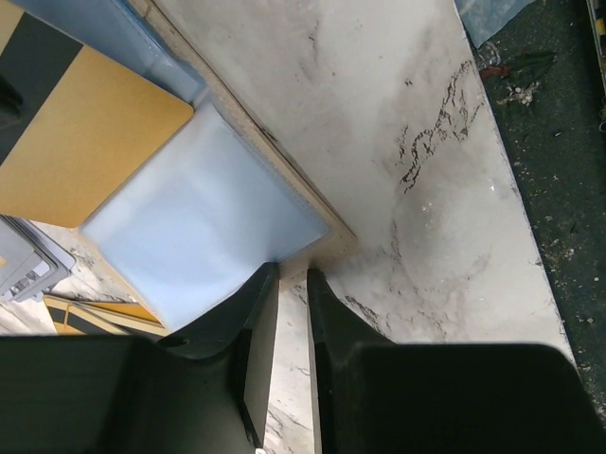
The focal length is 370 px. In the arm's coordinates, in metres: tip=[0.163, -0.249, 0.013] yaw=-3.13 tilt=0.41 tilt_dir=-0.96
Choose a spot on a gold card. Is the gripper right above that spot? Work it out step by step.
Gold card: pixel (90, 142)
Spot straight below the gripper: (292, 272)
Gap right in the picture ≈ -0.058 m
Gap up in the picture ≈ 0.058 m
Picture right, in the arm's axes = (cos(yaw), sin(yaw)) = (cos(-3.13), sin(-3.13)) = (-1.000, -0.012)
Picture up, in the arm's axes = (-sin(yaw), cos(yaw)) = (0.012, -1.000)
Move = gap right × picture right + gap up × picture up = -0.058 × (-1.000, -0.012) + 0.058 × (0.012, -1.000) = (0.059, -0.057) m
Target = tip + move = (0.163, -0.249) + (0.059, -0.057) = (0.222, -0.306) m
Distance to move = √(0.059² + (-0.057)²) = 0.082 m
Lined up (within 0.02 m)? 0.082 ≥ 0.02, so no
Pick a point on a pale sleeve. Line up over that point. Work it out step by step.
Pale sleeve: pixel (204, 227)
Spot straight below the gripper: (292, 272)
Gap right in the picture ≈ -0.034 m
Gap up in the picture ≈ 0.019 m
Picture right, in the arm's axes = (cos(yaw), sin(yaw)) = (cos(-3.13), sin(-3.13)) = (-1.000, -0.012)
Picture up, in the arm's axes = (-sin(yaw), cos(yaw)) = (0.012, -1.000)
Move = gap right × picture right + gap up × picture up = -0.034 × (-1.000, -0.012) + 0.019 × (0.012, -1.000) = (0.034, -0.019) m
Target = tip + move = (0.163, -0.249) + (0.034, -0.019) = (0.197, -0.268) m
Distance to move = √(0.034² + (-0.019)²) = 0.039 m
Already lined up (within 0.02 m)? 0.039 ≥ 0.02, so no
